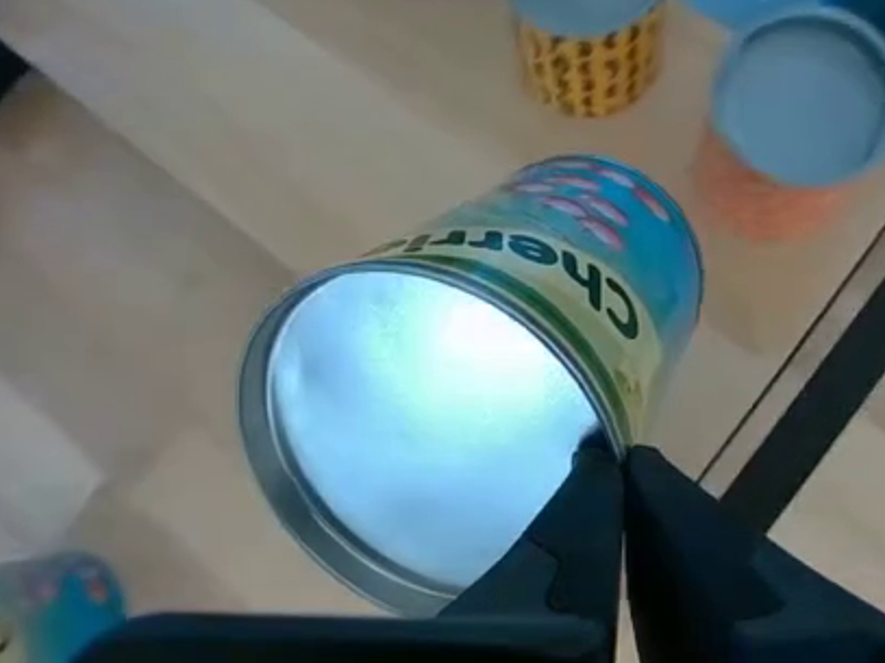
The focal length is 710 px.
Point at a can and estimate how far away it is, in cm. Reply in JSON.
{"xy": [479, 346], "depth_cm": 12.2}
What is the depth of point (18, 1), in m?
0.342
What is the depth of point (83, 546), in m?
0.337
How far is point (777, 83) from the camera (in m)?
0.240
